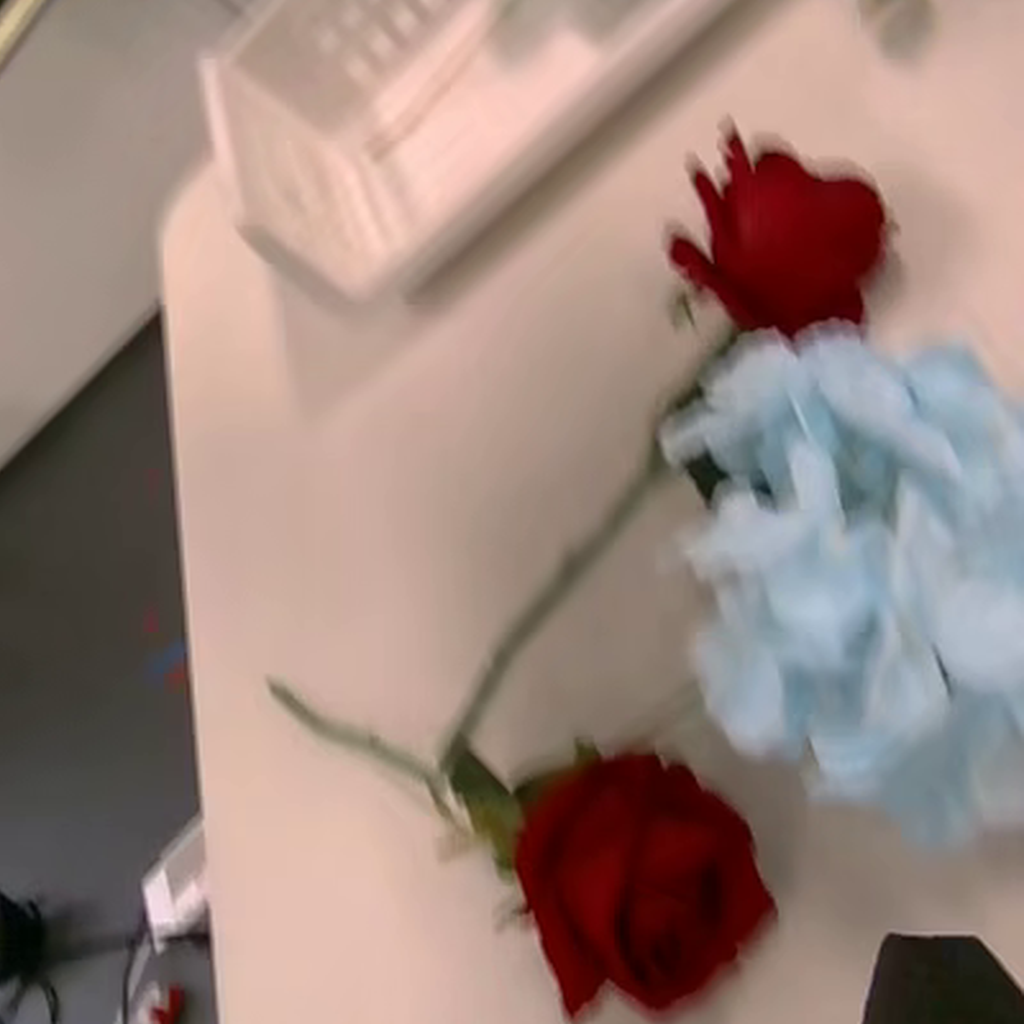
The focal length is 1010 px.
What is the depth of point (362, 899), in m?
0.459
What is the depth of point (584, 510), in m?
0.470
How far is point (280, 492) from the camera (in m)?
0.656
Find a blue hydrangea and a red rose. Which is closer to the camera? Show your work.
Blue hydrangea: at (864, 561), depth: about 27.5 cm
Red rose: at (651, 881), depth: about 30.7 cm
Depths: 27.5 < 30.7
Closer: blue hydrangea
